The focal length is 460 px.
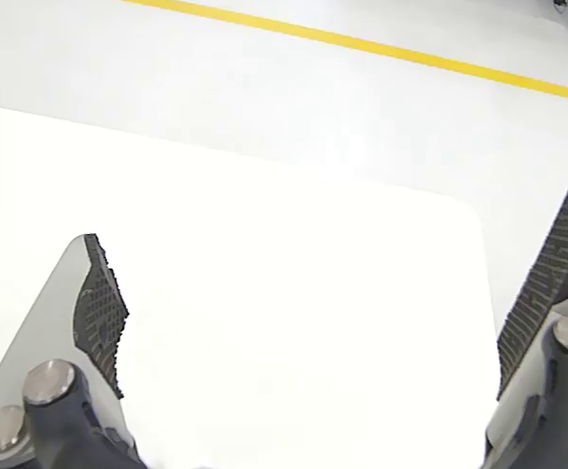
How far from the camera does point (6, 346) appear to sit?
0.33 m

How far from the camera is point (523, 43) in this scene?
2.01 m

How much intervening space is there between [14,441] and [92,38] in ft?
6.34

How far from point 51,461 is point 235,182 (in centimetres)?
36.9

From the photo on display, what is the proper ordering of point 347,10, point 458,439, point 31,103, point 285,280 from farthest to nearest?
point 347,10, point 31,103, point 285,280, point 458,439

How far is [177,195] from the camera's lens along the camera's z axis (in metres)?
0.42

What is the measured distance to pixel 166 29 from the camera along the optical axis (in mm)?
1808

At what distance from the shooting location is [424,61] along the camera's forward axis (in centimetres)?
181.1

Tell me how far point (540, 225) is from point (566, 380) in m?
1.42

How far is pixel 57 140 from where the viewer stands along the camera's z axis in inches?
17.80

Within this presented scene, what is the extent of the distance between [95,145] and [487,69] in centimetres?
181.9

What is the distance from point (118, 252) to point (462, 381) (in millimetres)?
281

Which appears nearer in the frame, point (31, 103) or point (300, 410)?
point (300, 410)

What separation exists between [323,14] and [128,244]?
6.190ft

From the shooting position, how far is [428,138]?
4.939 feet

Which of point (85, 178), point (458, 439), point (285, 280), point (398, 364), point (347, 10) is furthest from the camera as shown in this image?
point (347, 10)

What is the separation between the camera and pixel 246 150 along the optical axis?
4.616 ft

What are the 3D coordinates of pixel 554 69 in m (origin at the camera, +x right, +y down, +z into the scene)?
(1.193, -0.742, 1.889)

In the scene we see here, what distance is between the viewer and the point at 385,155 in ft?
4.73

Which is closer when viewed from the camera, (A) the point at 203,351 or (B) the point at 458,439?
(B) the point at 458,439

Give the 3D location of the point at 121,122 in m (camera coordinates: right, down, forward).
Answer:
(-0.509, -0.338, 1.449)

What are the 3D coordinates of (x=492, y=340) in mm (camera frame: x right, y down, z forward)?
(158, 85, 346)

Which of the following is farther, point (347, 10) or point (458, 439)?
point (347, 10)
